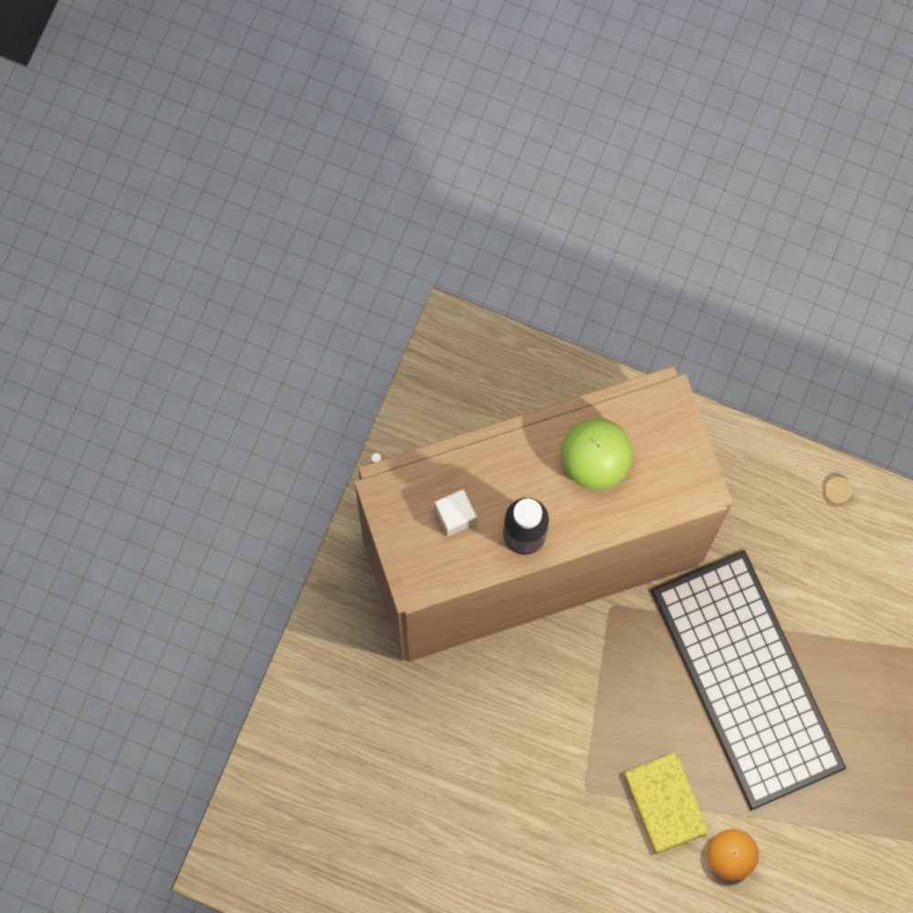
Of the two, the bottle at (525, 526) and the cylinder at (837, 491), which is closest to the camera? Reply in plain English.
Answer:
the bottle
How far away does the cube at (456, 512) sit from the point where this was shot? Reply in plain English.
Answer:
Estimated at 10.5 ft.
Which is farther away in this picture, the spot at (477, 625) or the spot at (19, 840)? Reply in plain English.
Answer:
The spot at (19, 840) is farther.
How far is it from the keyboard at (748, 680) over to the cube at (456, 512)? Reply in plain English.
Answer:
1.8 ft
What's the depth of the spot at (776, 673) in this frame? Reply in plain English.
Answer:
11.7 ft, roughly.
Let me know the depth of the keyboard at (748, 680). Reply in plain English.
Answer:
Looks like 11.7 ft.
From where this photo was taken, how far away is the spot at (634, 838)? Reply in plain English.
Answer:
About 11.6 ft.
How far into the scene is the spot at (448, 637), counting from the camera? Reply in plain English.
Answer:
Somewhere near 11.5 ft.
